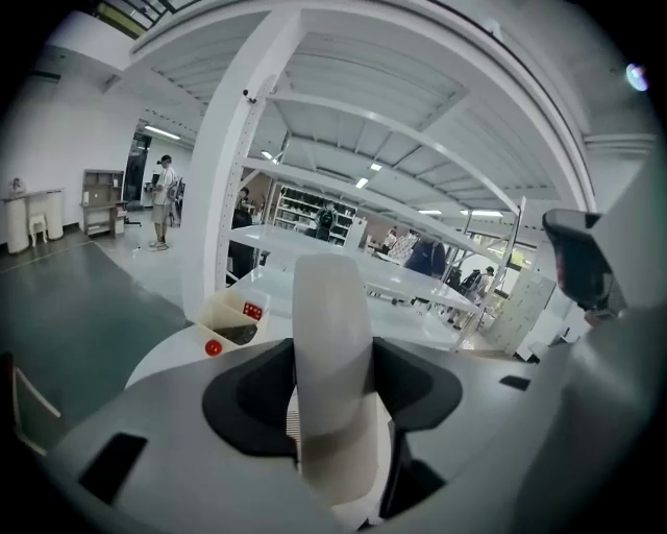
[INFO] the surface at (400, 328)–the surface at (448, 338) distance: 0.518 m
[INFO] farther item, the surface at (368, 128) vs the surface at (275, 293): the surface at (275, 293)
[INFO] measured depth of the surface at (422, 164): 0.952 m
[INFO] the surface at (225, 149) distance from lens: 0.611 m
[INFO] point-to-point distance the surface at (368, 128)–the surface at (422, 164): 0.500 m
